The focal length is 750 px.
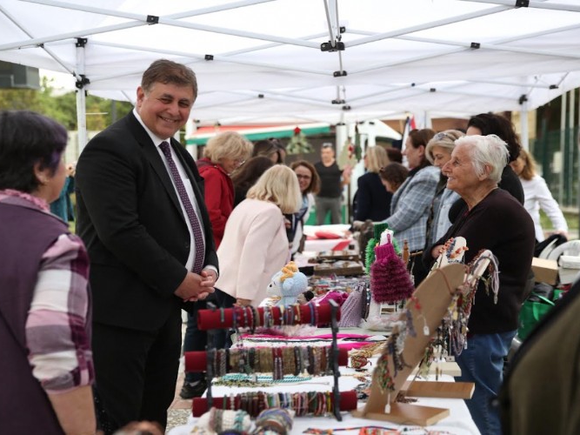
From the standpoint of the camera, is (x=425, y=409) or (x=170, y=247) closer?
(x=425, y=409)

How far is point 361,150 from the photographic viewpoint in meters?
11.4

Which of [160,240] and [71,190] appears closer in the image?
[160,240]

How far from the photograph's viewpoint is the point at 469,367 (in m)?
3.02

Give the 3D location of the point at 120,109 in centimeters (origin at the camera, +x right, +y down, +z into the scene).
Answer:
(-618, -395, 2736)

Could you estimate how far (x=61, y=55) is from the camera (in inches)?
217

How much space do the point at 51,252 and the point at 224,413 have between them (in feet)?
1.93

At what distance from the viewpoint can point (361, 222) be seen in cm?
699

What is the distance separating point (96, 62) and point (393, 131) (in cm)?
923

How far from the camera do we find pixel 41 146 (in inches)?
66.1

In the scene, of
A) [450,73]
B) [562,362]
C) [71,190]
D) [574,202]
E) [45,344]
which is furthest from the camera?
[574,202]

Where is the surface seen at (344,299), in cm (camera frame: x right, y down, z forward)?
(25, 38, 349)

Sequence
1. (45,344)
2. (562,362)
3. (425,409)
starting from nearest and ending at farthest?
1. (562,362)
2. (45,344)
3. (425,409)

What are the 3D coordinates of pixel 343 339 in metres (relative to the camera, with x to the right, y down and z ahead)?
(0.22, 0.50, 3.10)

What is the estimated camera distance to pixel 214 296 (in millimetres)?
5334

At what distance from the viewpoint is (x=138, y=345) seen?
8.54 feet

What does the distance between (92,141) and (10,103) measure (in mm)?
25743

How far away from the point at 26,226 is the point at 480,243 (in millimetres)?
1893

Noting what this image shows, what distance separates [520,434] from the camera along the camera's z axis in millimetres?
1319

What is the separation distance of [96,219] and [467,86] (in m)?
6.43

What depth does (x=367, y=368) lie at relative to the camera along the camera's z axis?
2.65 meters

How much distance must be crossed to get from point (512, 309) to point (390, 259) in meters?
0.52

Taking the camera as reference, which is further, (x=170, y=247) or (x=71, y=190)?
(x=71, y=190)
